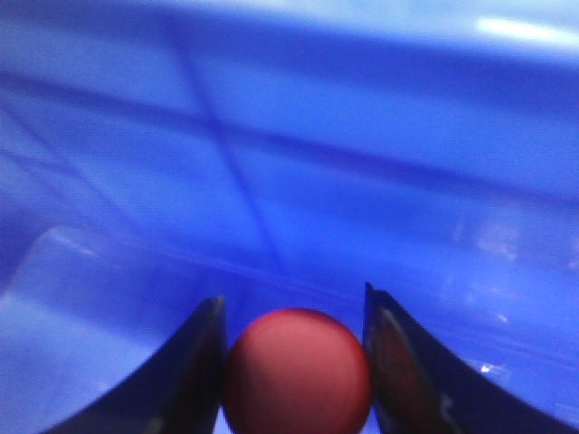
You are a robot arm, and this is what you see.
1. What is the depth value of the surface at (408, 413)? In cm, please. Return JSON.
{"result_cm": 8.1}
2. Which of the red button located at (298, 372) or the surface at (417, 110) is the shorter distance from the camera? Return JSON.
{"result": "surface at (417, 110)"}
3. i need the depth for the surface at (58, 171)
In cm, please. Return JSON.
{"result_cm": 15.0}
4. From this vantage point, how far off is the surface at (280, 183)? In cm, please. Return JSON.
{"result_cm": 11.8}
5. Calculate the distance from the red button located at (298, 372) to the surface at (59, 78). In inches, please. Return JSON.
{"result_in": 3.7}
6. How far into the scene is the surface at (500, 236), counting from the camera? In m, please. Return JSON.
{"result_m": 0.110}
